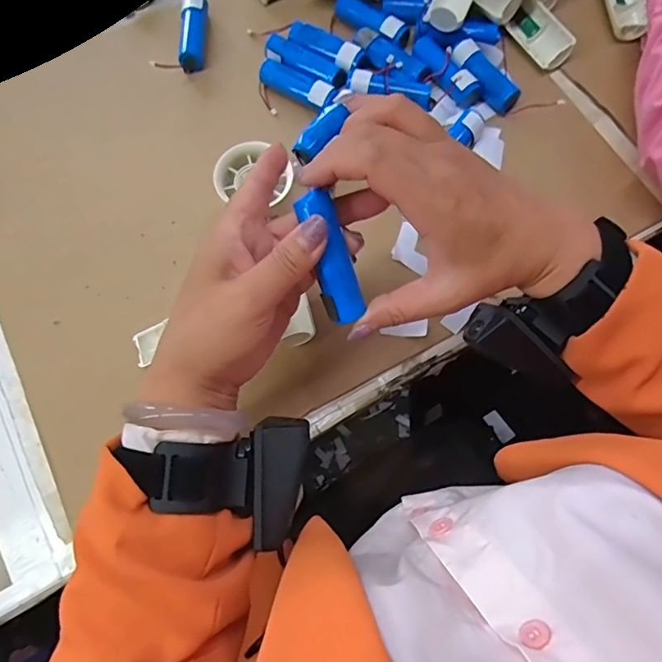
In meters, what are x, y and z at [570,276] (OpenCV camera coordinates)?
(0.131, -0.030, 0.279)

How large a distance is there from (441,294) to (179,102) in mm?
330

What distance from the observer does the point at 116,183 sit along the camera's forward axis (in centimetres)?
43.9

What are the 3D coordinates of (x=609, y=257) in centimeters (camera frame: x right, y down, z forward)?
(15.8, -4.2, 29.0)

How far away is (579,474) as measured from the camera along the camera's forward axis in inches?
8.92

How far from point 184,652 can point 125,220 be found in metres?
0.321

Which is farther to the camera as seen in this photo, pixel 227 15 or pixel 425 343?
pixel 227 15

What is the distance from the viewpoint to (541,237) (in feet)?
0.904

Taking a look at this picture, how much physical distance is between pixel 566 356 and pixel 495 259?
0.089 m

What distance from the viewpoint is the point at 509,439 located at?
50.6cm

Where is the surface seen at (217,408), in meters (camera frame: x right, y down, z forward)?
(-0.061, 0.042, 0.278)

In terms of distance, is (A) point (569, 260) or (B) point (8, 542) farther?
(B) point (8, 542)

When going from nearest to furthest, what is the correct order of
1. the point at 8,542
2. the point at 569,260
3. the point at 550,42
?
1. the point at 569,260
2. the point at 8,542
3. the point at 550,42

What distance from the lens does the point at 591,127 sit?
44.4cm

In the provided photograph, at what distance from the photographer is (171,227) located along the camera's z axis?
16.75 inches

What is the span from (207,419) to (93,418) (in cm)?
15.1

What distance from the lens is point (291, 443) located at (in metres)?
0.287

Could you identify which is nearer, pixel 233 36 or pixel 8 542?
pixel 8 542

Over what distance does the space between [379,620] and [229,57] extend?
0.473 metres

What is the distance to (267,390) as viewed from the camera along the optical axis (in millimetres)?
373

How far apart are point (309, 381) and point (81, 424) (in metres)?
0.168

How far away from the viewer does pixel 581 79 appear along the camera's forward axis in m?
0.455

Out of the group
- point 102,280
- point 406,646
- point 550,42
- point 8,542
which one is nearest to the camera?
point 406,646
